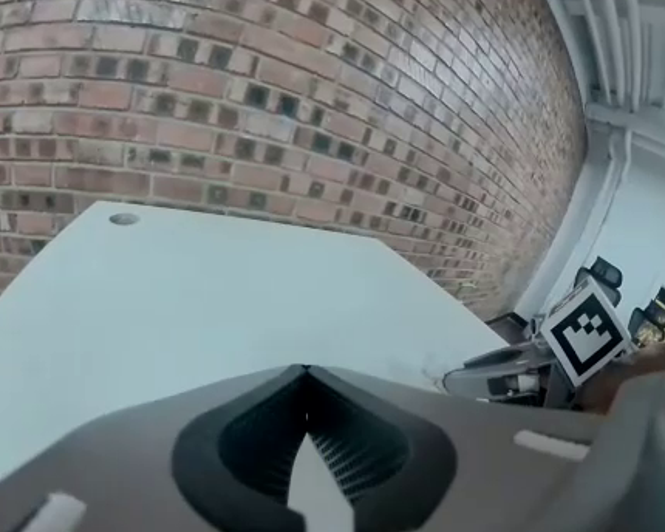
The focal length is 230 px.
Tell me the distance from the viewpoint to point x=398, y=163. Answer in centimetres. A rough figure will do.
68 centimeters, roughly.
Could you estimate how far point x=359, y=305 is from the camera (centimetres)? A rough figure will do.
I'd estimate 39 centimeters.
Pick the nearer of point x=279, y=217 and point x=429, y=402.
Should be point x=429, y=402.
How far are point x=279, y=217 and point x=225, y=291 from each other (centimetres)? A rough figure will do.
Approximately 35 centimeters.
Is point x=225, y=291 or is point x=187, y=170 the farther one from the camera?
Point x=187, y=170 lies farther out.
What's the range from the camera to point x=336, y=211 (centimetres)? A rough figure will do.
Somewhere near 67 centimeters.
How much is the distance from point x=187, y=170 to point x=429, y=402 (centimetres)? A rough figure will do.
roughly 56 centimeters
